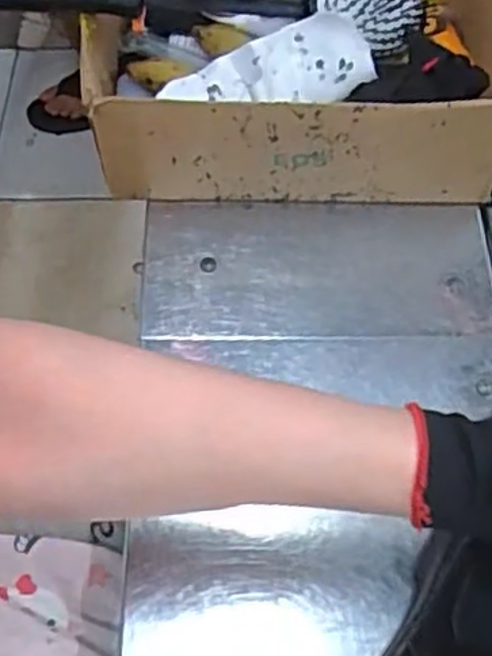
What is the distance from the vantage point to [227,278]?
1.812 feet

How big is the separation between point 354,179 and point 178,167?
0.117 metres

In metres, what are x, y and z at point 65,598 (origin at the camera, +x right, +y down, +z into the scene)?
(-0.100, 0.145, 0.478)

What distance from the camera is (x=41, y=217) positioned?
4.774 ft

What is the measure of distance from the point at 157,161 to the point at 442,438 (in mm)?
265

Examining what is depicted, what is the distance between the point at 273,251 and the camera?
562 mm

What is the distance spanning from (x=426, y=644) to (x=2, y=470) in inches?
7.99

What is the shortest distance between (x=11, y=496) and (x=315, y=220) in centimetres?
30.9

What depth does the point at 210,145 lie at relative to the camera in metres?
0.513

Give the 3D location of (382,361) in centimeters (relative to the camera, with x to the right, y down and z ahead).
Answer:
(8.3, 1.8, 52.4)

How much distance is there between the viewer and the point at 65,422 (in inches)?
12.98

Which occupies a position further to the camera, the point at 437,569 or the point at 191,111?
the point at 191,111

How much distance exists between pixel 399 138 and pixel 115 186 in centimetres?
19.2

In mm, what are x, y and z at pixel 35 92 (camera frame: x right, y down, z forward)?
(-407, -454, 1539)

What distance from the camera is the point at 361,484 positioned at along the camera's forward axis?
13.63 inches

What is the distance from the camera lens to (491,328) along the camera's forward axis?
53.2cm

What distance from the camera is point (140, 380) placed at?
1.119 ft

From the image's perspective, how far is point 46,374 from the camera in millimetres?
334

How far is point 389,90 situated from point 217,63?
12.7 centimetres

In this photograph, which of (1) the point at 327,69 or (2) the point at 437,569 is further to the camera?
(1) the point at 327,69
